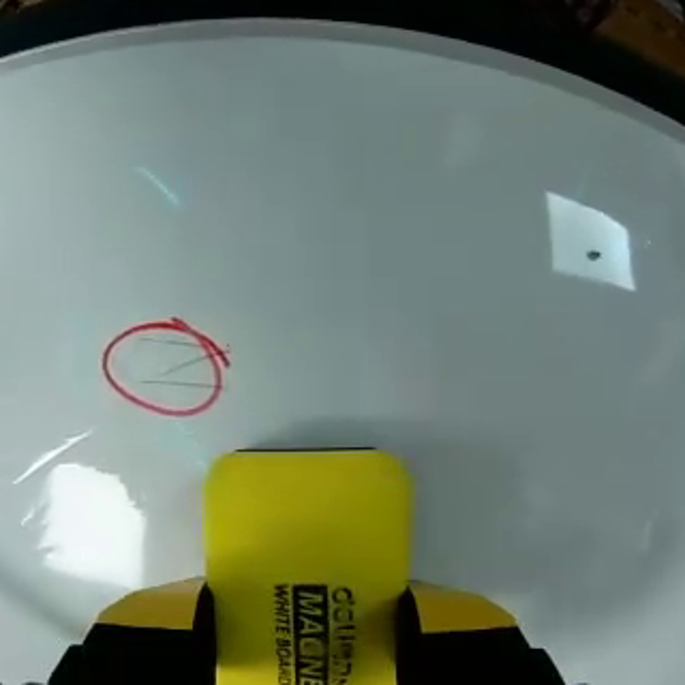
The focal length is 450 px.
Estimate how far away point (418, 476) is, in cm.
12.8
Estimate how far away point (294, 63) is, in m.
0.145
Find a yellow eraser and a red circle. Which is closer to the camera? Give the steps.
Yellow eraser: pixel (307, 529), depth ~ 9.7 cm
Red circle: pixel (217, 358), depth ~ 13.3 cm
Comparison: 9.7 < 13.3
Answer: yellow eraser
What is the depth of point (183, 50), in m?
0.148
